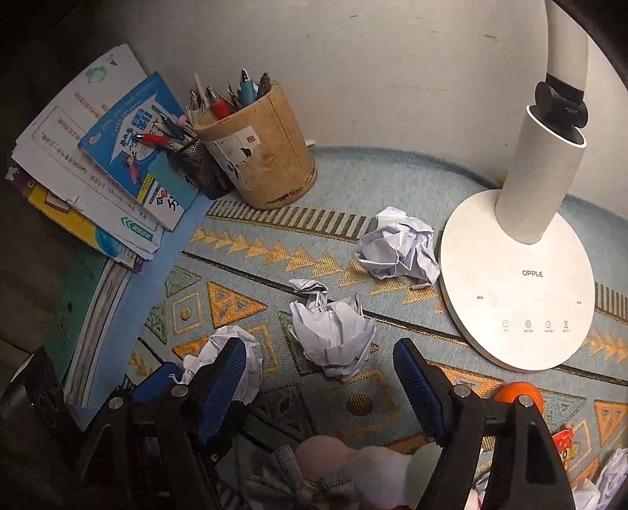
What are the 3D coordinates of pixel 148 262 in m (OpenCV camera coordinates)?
(-0.265, -0.025, 0.313)

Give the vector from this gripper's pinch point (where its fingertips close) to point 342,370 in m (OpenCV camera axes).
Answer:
(0.016, 0.024, 0.022)

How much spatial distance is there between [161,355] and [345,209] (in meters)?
0.258

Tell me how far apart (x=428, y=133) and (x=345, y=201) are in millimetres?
109

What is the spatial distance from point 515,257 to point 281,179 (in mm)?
220

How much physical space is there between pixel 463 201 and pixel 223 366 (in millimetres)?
227

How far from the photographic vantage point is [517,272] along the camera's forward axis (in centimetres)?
13.2

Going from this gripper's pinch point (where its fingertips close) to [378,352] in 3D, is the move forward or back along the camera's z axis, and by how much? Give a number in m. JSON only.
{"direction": "forward", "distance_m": 0.034}

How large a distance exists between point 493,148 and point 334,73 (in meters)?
0.162

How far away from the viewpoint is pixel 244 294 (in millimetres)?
222

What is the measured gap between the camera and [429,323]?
0.521 ft

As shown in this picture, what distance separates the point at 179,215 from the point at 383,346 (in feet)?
1.101

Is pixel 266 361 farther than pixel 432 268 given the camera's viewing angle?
Yes

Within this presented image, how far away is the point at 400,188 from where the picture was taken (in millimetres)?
214

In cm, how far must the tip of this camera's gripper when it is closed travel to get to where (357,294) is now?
6.9

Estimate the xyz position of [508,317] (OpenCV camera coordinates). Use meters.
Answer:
(0.129, 0.027, 0.124)

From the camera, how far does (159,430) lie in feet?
0.161

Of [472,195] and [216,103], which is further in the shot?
[472,195]

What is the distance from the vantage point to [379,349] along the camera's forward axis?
0.537ft

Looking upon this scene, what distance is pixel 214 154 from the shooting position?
195 millimetres

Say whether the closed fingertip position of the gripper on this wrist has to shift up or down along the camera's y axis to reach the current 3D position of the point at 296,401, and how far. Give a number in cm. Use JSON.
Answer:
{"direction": "down", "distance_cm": 5.6}

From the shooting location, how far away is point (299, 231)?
0.763 ft

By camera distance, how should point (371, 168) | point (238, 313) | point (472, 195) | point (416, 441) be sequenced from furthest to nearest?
point (371, 168) → point (238, 313) → point (472, 195) → point (416, 441)

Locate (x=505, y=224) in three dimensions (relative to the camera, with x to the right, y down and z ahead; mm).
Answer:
(146, -42, 143)

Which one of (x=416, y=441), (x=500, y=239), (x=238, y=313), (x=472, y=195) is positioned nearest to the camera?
(x=416, y=441)

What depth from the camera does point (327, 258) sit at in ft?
0.685

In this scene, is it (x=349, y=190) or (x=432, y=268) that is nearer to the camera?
(x=432, y=268)
